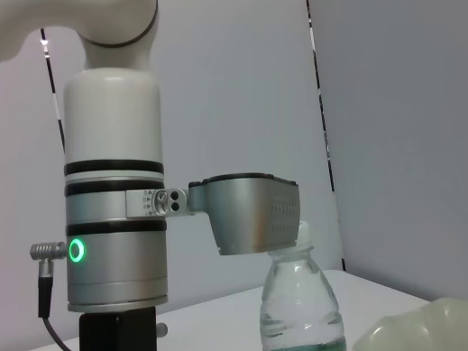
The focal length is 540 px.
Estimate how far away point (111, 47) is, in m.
0.336
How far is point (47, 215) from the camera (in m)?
0.758
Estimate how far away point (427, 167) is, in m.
0.673
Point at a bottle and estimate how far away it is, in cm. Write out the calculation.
Pixel: (301, 321)
Opposite edges: (260, 317), (338, 308)
Size in the image = √((338 - 260)² + (317 - 308)²) = 79 px
Actual size ≈ 5.5 cm
Depth = focal length · actual size / size in the image = 540 · 5.5 / 79 = 37.6 cm
